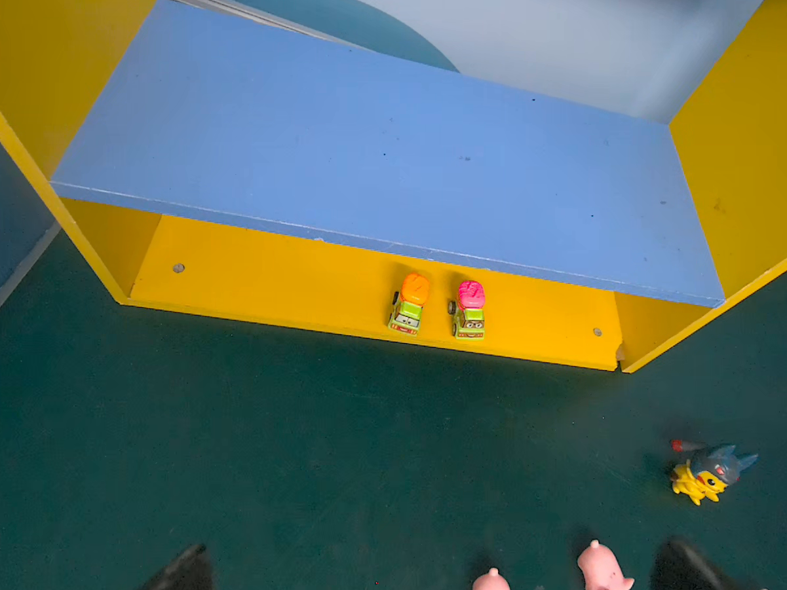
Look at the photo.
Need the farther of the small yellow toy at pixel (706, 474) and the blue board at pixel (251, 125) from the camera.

The small yellow toy.

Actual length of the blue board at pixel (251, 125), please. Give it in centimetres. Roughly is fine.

48 centimetres.

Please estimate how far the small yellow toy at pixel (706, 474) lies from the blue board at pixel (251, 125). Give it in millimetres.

463 millimetres.

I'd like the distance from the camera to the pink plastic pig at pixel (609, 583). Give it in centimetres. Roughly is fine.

35 centimetres.

